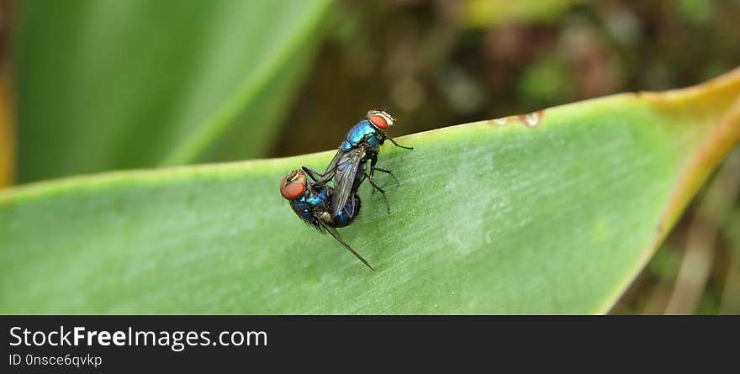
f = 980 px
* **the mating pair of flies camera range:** 80 mm.
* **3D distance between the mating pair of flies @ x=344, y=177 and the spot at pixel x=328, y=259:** 10 mm.
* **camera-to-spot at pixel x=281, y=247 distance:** 71 mm.
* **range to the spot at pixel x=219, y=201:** 71 mm.
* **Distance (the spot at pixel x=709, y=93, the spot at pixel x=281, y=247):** 35 mm.
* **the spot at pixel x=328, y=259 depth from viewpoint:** 72 mm.
